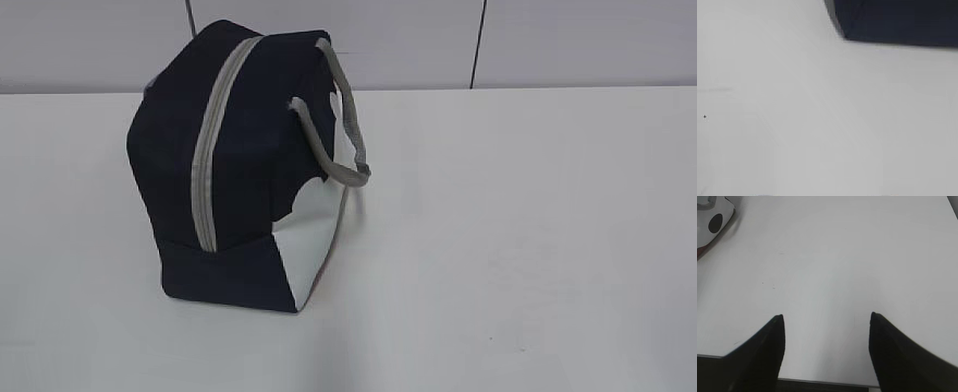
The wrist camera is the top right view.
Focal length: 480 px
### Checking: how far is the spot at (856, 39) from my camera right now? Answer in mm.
463 mm

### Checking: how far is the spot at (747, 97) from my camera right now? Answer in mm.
414 mm

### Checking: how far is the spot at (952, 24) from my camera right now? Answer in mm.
448 mm

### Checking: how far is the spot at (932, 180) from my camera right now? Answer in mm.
389 mm

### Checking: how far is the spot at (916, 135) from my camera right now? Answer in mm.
413 mm

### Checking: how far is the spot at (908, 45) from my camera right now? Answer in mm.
472 mm

